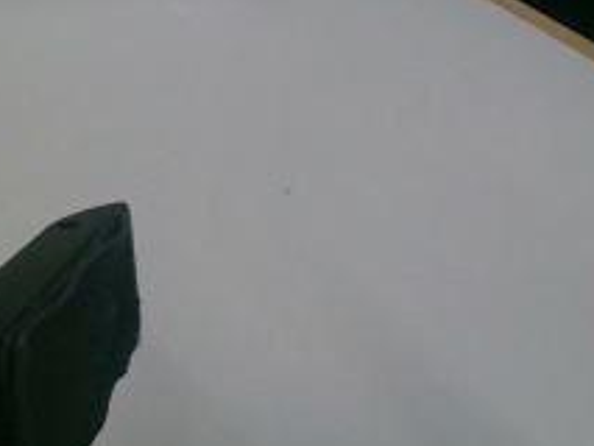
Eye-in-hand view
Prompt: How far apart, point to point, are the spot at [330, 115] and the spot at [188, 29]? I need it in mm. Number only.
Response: 91

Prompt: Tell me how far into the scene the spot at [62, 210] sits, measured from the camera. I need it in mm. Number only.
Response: 201

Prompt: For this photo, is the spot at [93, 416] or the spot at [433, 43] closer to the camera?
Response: spot at [93, 416]

